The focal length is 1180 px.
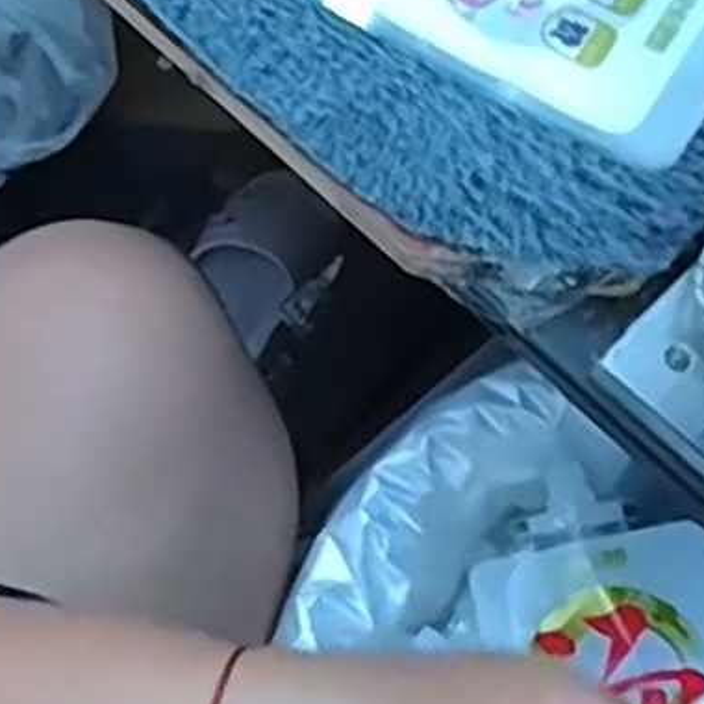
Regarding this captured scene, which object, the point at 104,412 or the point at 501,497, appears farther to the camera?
the point at 501,497

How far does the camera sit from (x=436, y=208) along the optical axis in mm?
407

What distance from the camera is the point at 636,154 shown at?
0.410 meters

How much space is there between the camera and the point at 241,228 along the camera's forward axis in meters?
0.966

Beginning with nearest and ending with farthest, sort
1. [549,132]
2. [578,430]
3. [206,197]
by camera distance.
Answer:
[549,132] < [578,430] < [206,197]

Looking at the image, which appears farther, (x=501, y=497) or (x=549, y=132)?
(x=501, y=497)

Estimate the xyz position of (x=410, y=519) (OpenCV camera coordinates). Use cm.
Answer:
(2.6, 7.5, 53.9)

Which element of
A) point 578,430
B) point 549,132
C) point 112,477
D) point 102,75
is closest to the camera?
point 549,132

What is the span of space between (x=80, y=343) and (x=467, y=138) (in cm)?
17.4

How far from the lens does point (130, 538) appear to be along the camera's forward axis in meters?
0.463

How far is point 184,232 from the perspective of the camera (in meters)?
1.045

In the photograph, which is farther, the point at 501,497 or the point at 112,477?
the point at 501,497

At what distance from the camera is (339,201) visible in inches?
16.69

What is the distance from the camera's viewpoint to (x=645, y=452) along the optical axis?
416 millimetres

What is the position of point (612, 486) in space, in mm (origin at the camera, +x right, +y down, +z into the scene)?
(120, 61, 553)

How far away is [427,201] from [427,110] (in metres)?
0.038

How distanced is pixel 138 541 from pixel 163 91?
2.039 ft

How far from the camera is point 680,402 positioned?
39.1 cm

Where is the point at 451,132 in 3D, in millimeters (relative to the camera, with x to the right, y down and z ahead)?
(35, -78, 420)

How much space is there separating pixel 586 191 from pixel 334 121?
0.092m

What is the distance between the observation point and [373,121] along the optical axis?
422mm

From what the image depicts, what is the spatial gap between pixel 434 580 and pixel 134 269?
203 millimetres
